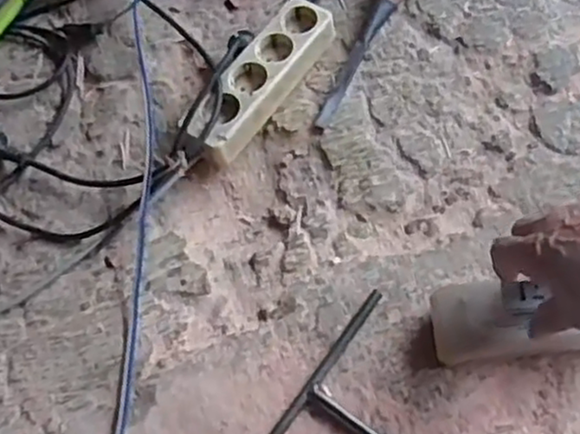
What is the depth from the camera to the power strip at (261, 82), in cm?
73.3
